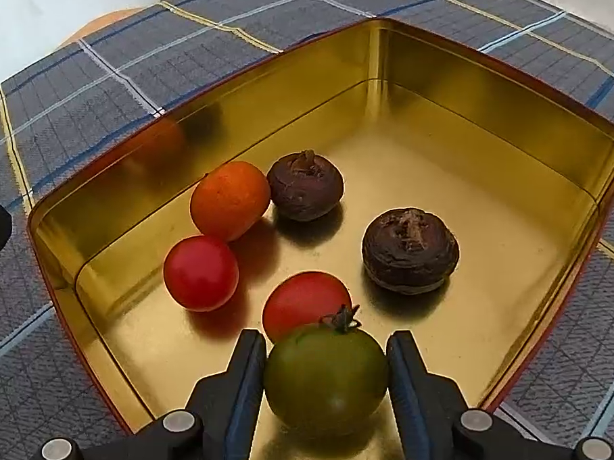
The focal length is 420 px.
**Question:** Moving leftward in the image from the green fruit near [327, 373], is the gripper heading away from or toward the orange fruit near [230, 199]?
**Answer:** toward

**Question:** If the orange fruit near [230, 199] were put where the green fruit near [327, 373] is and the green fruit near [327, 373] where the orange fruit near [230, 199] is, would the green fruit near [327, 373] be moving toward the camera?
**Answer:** no

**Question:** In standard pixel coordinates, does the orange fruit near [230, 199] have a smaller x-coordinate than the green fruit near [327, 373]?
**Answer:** yes

